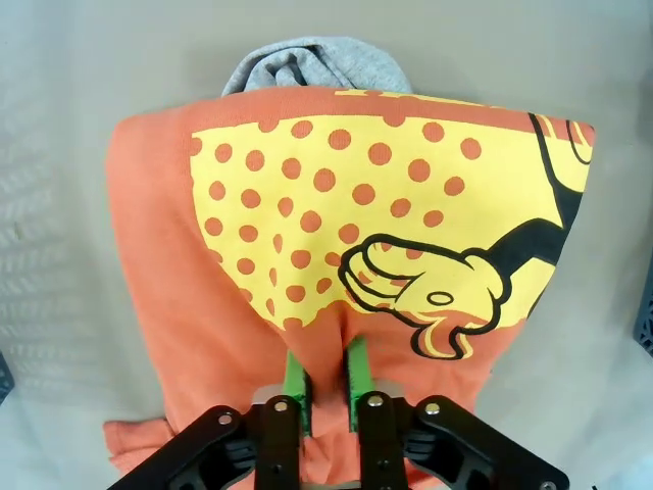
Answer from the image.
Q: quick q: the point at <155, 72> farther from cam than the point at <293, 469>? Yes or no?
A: Yes.
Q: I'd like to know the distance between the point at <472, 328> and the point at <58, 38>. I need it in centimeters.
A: 26.3 cm.
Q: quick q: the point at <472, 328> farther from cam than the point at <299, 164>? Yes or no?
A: Yes.
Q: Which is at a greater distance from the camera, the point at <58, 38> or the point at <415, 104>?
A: The point at <58, 38>.
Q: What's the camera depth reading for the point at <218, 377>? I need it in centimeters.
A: 14.9 cm.
